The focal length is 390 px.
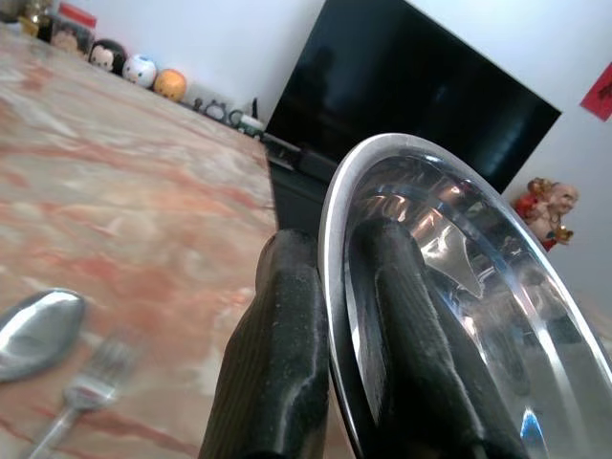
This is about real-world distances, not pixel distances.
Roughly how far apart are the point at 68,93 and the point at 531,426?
0.67 metres

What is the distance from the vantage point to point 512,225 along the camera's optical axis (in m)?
0.17

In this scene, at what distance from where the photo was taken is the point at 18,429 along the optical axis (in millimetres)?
185

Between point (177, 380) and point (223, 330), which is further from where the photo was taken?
point (223, 330)

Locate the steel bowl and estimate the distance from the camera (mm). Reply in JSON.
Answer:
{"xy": [459, 288], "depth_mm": 174}

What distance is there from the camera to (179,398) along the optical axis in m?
0.24

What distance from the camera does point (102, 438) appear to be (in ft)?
0.65

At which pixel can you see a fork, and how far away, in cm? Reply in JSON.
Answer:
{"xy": [81, 392], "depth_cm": 21.2}

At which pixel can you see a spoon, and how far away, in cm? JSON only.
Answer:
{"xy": [33, 330], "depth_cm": 21.4}

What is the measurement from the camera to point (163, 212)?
0.42 m

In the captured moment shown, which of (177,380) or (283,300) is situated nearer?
(283,300)

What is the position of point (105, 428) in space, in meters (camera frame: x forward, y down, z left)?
(0.203, 0.105, 0.107)

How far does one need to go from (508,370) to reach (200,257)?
0.29 m

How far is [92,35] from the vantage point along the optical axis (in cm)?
114.7

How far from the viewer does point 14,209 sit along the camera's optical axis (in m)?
0.31

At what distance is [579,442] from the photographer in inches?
5.81

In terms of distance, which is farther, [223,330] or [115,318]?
[223,330]

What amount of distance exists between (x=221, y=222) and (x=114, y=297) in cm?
19.2

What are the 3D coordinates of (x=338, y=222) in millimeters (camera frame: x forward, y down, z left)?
(88, -2, -6)

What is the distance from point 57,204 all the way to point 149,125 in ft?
1.03
